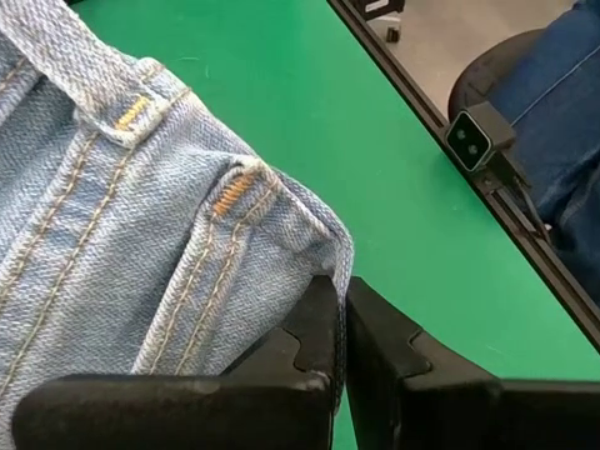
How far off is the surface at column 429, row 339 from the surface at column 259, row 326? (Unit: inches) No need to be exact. 2
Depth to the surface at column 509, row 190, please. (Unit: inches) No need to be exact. 14
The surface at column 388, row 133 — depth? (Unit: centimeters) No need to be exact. 40
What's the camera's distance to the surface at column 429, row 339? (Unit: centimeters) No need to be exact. 7
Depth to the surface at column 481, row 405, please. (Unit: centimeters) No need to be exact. 4
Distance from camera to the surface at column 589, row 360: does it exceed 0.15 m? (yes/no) yes
